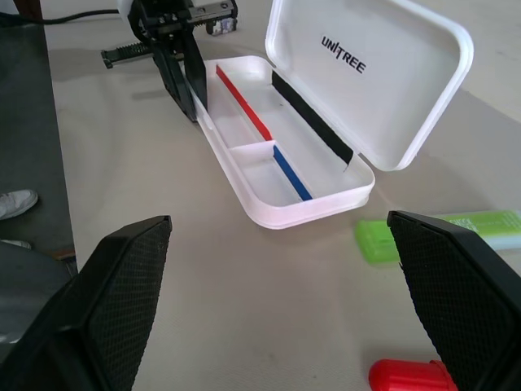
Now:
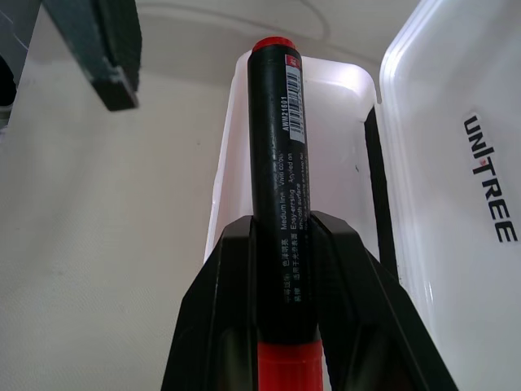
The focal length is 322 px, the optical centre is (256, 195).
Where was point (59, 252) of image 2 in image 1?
[122, 209]
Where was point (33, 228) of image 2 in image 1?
[99, 202]
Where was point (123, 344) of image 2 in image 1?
[188, 241]
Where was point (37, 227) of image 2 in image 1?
[101, 201]
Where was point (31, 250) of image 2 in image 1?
[103, 213]
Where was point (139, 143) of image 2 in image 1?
[151, 141]
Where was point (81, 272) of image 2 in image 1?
[143, 215]
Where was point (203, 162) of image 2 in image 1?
[199, 139]
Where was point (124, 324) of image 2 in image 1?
[185, 232]
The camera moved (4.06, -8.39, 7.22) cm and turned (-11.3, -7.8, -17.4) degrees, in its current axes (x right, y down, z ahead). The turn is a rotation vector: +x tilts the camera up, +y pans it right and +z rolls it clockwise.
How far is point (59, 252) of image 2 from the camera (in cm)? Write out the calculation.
In image 1: (122, 209)
Lens distortion: small
Corrected for the turn = (122, 209) rotated by (11.3, 7.8, 17.4) degrees = (179, 113)
Disparity in y = 113 - 252 = -139 px
Pixels from centre = 113 - 195 = -82 px
Depth = (focal length · move down - pixels from centre · move ahead) / disparity = (322 · (-8.39) - (-82) · 7.22) / (-139) = (-2701.58 - (-592.04)) / (-139) = -2109.54 / (-139) = 15.2 cm
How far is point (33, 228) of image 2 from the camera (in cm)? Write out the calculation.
In image 1: (99, 202)
Lens distortion: small
Corrected for the turn = (99, 202) rotated by (11.3, 7.8, 17.4) degrees = (160, 100)
Disparity in y = 100 - 228 = -128 px
Pixels from centre = 100 - 195 = -95 px
Depth = (focal length · move down - pixels from centre · move ahead) / disparity = (322 · (-8.39) - (-95) · 7.22) / (-128) = (-2701.58 - (-685.9)) / (-128) = -2015.68 / (-128) = 15.7 cm
